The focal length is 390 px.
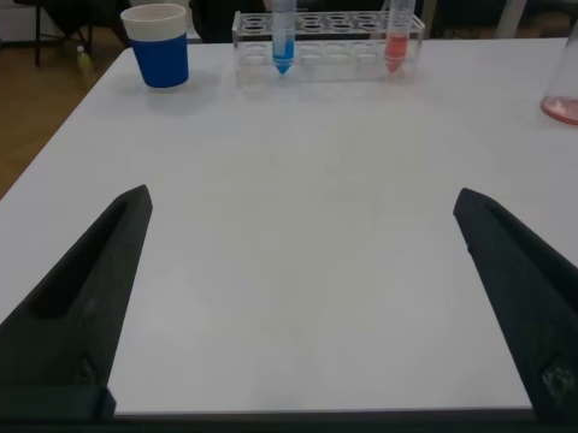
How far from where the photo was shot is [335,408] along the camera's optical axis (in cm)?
21.4

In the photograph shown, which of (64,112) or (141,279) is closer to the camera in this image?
(141,279)

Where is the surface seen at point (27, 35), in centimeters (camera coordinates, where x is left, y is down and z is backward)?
(187.1, -129.6, -266.9)

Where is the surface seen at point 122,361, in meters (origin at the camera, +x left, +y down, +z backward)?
(0.101, 0.088, -0.230)

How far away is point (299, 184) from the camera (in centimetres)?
35.9

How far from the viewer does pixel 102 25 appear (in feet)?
8.24

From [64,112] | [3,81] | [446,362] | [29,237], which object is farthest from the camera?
[3,81]

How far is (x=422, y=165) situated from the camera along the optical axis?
1.259ft

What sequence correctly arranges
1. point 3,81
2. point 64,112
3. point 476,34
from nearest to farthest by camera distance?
point 64,112
point 3,81
point 476,34

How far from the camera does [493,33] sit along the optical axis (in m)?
2.93

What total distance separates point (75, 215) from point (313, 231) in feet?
0.67

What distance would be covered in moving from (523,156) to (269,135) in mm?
259

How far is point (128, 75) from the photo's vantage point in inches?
21.06

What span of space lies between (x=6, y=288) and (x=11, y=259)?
0.03 meters

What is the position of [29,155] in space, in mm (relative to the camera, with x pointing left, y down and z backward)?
(1155, -271, -1670)

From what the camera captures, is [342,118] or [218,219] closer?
[218,219]

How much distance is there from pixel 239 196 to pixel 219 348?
14.6 centimetres

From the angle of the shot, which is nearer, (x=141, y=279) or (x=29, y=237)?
(x=141, y=279)

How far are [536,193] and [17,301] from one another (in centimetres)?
42.8

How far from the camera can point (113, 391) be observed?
217mm

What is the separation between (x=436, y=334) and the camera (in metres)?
0.25

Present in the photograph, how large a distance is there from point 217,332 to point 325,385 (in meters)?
0.07

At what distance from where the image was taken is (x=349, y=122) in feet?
1.46
